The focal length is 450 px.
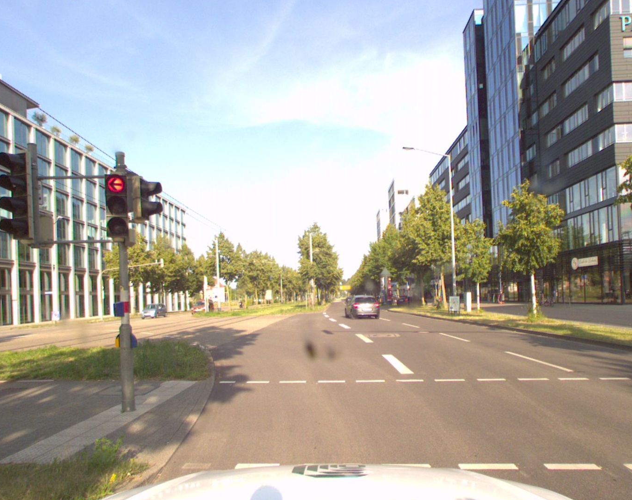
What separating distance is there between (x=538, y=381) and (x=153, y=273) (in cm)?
5952

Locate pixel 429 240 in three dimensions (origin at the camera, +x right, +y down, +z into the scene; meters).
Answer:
(9.21, -0.65, 36.33)

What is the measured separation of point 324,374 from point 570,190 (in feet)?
141

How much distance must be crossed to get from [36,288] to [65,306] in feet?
30.7

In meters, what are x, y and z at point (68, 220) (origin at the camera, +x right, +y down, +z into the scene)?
(-34.72, -3.80, 64.63)

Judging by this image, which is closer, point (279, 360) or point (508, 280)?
point (279, 360)

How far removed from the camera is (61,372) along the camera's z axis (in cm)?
907

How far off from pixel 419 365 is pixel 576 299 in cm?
3963

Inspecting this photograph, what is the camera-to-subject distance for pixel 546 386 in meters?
6.93

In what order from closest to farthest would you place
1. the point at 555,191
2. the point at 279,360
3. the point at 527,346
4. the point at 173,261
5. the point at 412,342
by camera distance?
the point at 279,360, the point at 527,346, the point at 412,342, the point at 555,191, the point at 173,261

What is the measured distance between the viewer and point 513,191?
20.7 metres

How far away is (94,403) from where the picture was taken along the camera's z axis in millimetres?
6446

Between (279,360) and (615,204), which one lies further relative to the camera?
(615,204)

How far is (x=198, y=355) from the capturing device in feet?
34.0

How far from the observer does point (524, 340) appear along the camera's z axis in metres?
14.0

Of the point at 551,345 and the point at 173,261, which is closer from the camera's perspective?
the point at 551,345

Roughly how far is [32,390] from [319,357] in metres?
5.98

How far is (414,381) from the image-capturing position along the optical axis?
24.8 feet

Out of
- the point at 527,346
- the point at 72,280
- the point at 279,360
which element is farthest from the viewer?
the point at 72,280

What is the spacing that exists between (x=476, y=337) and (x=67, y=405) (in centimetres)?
1293

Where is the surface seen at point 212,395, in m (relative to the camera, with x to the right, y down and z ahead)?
(-1.60, 2.26, 6.90)

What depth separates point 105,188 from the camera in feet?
21.7

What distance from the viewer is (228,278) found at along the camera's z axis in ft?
190
